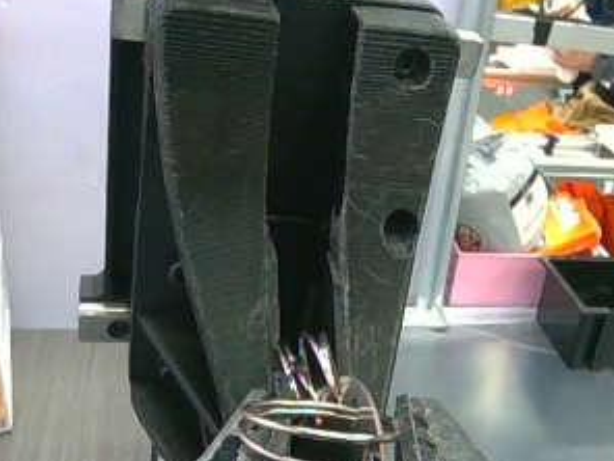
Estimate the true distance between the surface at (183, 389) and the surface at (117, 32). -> I get 2.9 in.
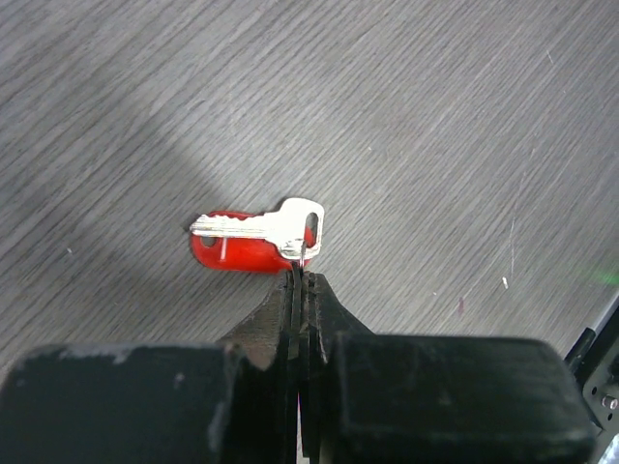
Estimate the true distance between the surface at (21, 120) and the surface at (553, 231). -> I get 10.5 in.
